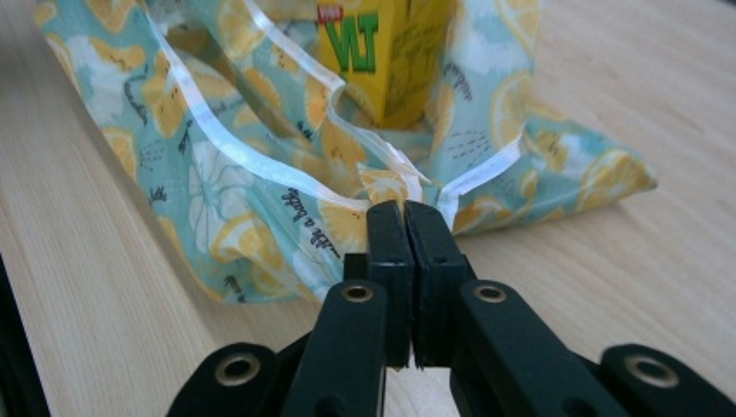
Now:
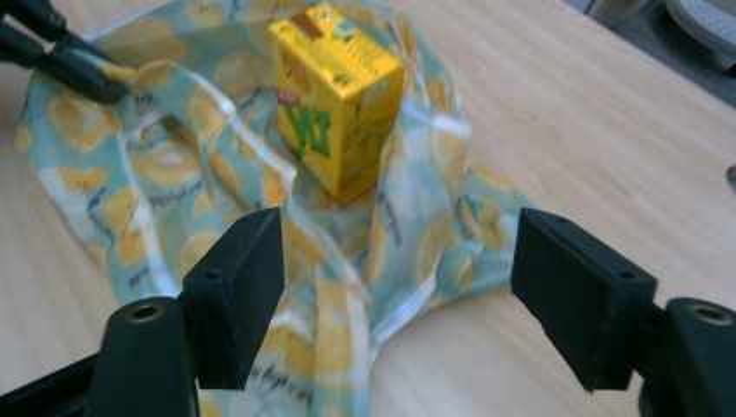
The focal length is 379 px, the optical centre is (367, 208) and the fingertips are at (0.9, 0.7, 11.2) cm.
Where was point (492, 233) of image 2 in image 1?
[552, 154]
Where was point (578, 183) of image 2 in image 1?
[641, 118]
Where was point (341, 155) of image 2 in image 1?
[388, 64]
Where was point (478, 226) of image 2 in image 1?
[537, 147]
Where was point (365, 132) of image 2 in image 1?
[413, 42]
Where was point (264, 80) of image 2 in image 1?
[300, 11]
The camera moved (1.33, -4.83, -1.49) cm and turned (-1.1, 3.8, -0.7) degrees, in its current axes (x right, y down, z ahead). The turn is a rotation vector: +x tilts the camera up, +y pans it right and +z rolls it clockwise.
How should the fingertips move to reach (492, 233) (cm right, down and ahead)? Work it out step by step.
In image 1: (552, 154)
Lens distortion: small
Corrected for the turn = (552, 154) rotated by (1.1, -3.8, 0.7) degrees = (523, 150)
Parallax in y = 150 - 233 = -83 px
Pixels from centre = 150 - 208 = -58 px
Depth = (focal length * move down - pixels from centre * move ahead) / parallax = (379 * (-4.83) - (-58) * (-1.49)) / (-83) = (-1830.57 - 86.42) / (-83) = -1916.99 / (-83) = 23.1 cm
Right of the camera = (x - centre x) * depth / focal length = (492 - 367) * 23.1 / 379 = 7.6 cm
Down from the camera = (y - centre y) * depth / focal length = (233 - 208) * 23.1 / 379 = 1.5 cm
From the fingertips = (right, down, depth) - fingertips = (7.6, 1.5, 23.1) - (0.9, 0.7, 11.2) = (6.7, 0.8, 11.9) cm
Is that point where the fingertips would close? no
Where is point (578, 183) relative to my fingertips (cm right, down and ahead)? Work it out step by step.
In image 1: (641, 118)
Lens distortion: small
Corrected for the turn = (641, 118) rotated by (1.1, -3.8, 0.7) degrees = (607, 117)
Parallax in y = 117 - 183 = -66 px
Pixels from centre = 117 - 208 = -91 px
Depth = (focal length * move down - pixels from centre * move ahead) / parallax = (379 * (-4.83) - (-91) * (-1.49)) / (-66) = (-1830.57 - 135.59) / (-66) = -1966.16 / (-66) = 29.8 cm
Right of the camera ~ 16.8 cm
Down from the camera ~ -2.0 cm
From the fingertips = (right, down, depth) - fingertips = (16.8, -2.0, 29.8) - (0.9, 0.7, 11.2) = (15.9, -2.7, 18.6) cm
Is that point where the fingertips would close? no
